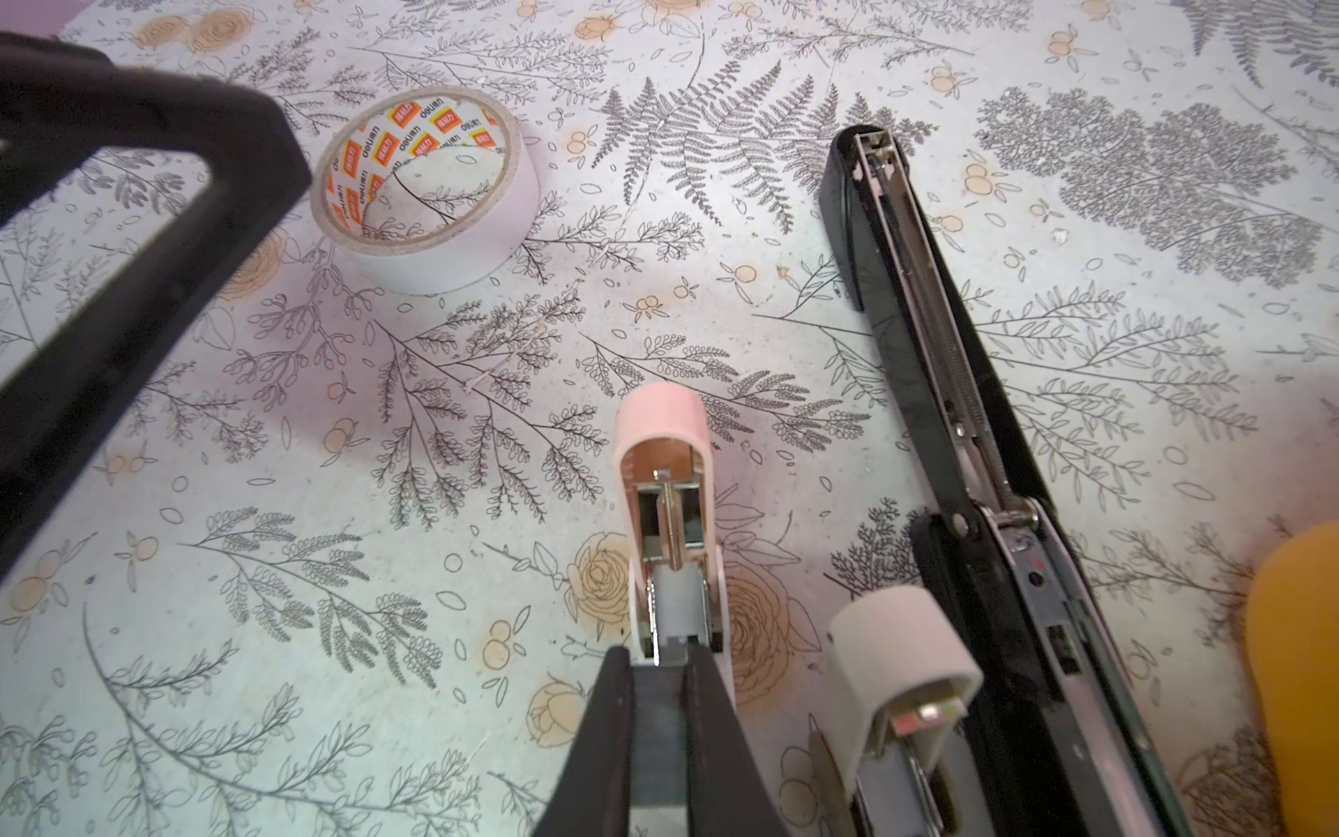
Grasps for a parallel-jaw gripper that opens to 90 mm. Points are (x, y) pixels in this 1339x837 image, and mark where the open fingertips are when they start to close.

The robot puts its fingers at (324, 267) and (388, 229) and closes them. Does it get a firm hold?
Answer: Yes

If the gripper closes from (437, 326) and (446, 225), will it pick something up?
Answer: Yes

